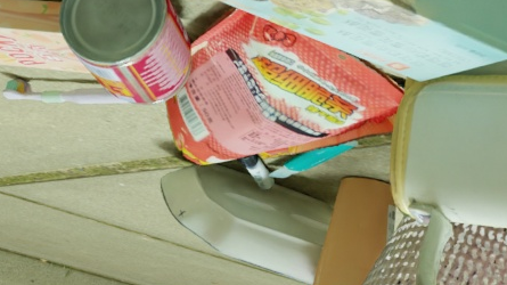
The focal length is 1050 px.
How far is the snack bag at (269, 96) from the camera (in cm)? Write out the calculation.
Opposite edges: (166, 100), (401, 100)
Actual span ≈ 15.8 cm
Apparent span = 401 − 166 = 235 px
Distance = focal length × actual span / apparent span = 1050 × 15.8 / 235 = 70.6 cm
